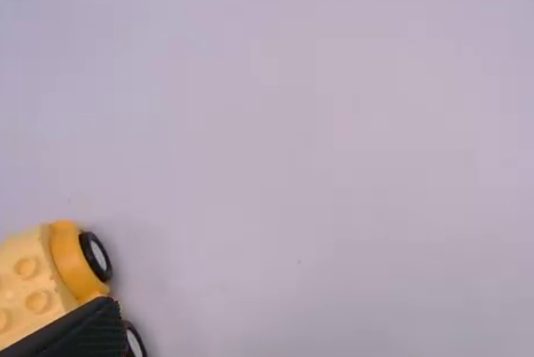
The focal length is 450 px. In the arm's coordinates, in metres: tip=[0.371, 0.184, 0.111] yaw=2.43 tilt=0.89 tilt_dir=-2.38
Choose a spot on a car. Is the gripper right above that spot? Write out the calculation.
Car: at (25, 294)
Spot straight below the gripper: (305, 345)
Error right in the picture ≈ -0.123 m
Error up in the picture ≈ 0.018 m
Picture right, in the arm's axes = (cos(yaw), sin(yaw)) = (cos(2.43), sin(2.43)) = (-0.757, 0.653)
Picture up, in the arm's axes = (-sin(yaw), cos(yaw)) = (-0.653, -0.757)
Move = error right · picture right + error up · picture up = -0.123 · (-0.757, 0.653) + 0.018 · (-0.653, -0.757) = (0.081, -0.094) m
Goal = tip + move = (0.371, 0.184) + (0.081, -0.094) = (0.452, 0.090) m
Distance to move = √(0.081² + (-0.094)²) = 0.124 m
Lined up (within 0.02 m)? 0.124 ≥ 0.02, so no
